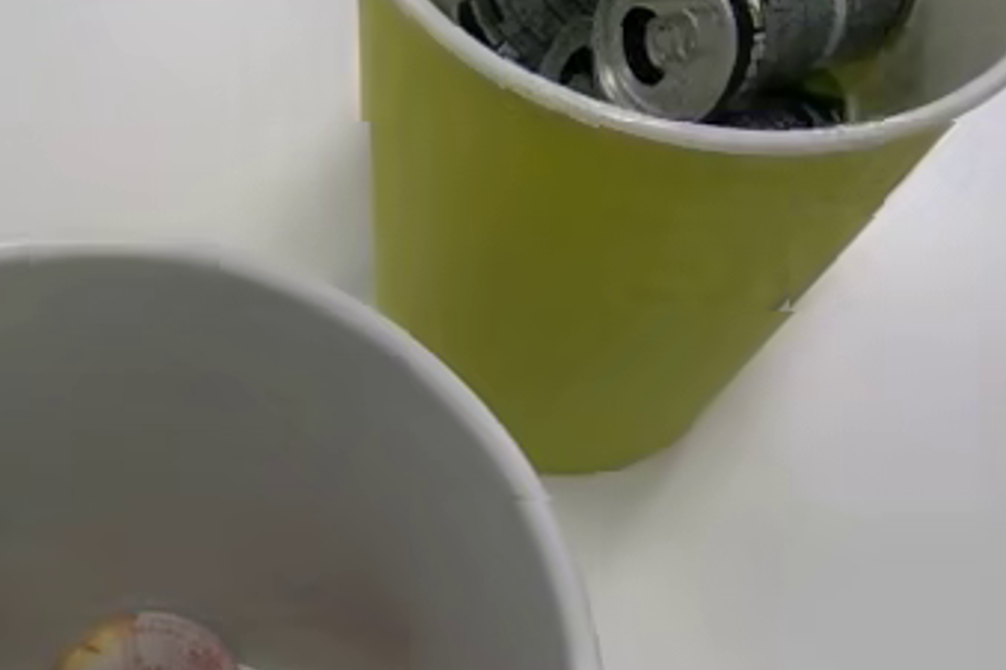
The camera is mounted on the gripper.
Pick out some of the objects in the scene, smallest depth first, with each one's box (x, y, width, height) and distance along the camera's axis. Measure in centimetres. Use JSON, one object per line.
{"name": "black can", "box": [715, 89, 134, 41], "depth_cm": 36.4}
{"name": "black can", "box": [537, 18, 59, 80], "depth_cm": 41.2}

